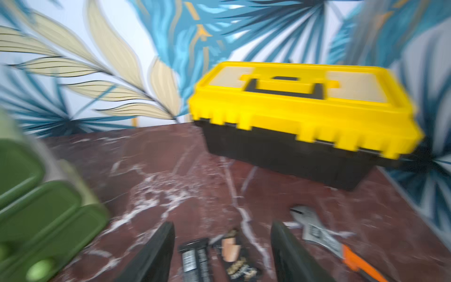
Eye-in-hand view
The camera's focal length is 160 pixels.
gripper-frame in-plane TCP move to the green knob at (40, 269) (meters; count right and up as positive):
(-0.294, -0.202)
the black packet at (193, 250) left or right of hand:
left
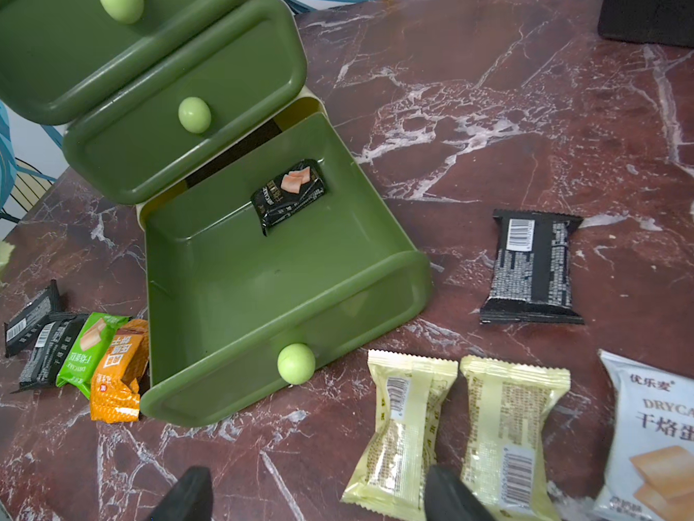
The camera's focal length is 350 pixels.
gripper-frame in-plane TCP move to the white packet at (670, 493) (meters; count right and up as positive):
(0.155, -0.056)
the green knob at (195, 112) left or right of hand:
left
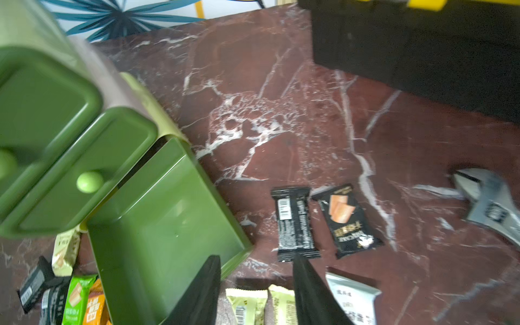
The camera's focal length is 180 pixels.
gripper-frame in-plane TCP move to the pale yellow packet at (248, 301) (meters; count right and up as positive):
(-0.010, -0.157)
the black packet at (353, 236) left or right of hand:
right
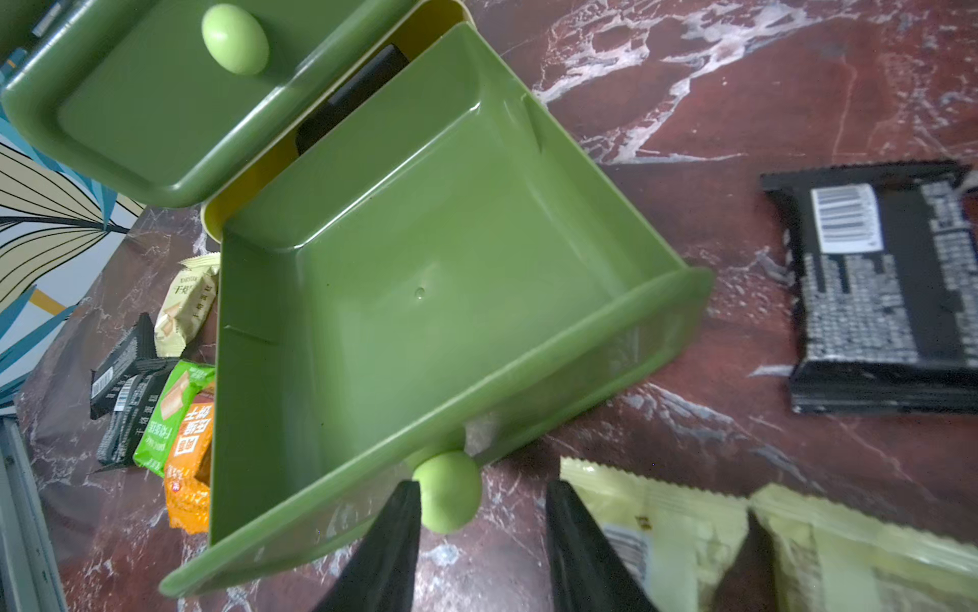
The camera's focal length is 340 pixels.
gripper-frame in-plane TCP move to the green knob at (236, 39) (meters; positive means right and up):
(-0.106, 0.116)
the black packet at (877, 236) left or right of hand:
right
